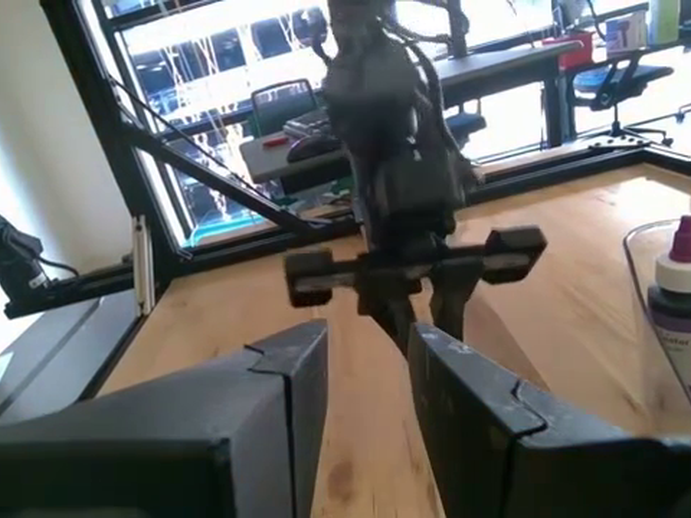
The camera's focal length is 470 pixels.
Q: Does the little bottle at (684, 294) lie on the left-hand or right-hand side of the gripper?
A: right
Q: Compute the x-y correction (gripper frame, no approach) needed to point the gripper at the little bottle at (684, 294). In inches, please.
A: 7.3 to the right and 2.0 down
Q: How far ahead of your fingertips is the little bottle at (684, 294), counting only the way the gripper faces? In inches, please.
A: 5.4
